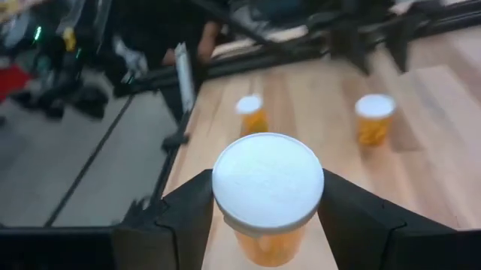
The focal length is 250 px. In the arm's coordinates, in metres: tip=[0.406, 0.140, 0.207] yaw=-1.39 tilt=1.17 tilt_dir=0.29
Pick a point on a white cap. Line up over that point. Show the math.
White cap: pixel (268, 188)
Where the gripper would land: (265, 178)
Gap right in the picture ≈ 0.003 m
Gap up in the picture ≈ -0.014 m
Picture right, in the arm's axes = (cos(yaw), sin(yaw)) = (cos(-1.39), sin(-1.39)) = (0.180, -0.984)
Picture up, in the arm's axes = (-sin(yaw), cos(yaw)) = (0.984, 0.180)
Move = gap right × picture right + gap up × picture up = 0.003 × (0.180, -0.984) + (-0.014) × (0.984, 0.180) = (-0.013, -0.005) m
Goal = tip + move = (0.406, 0.140) + (-0.013, -0.005) = (0.393, 0.135) m
Distance to move = √((-0.013)² + (-0.005)²) = 0.014 m
Lined up already (within 0.02 m)? 0.014 < 0.02, so yes
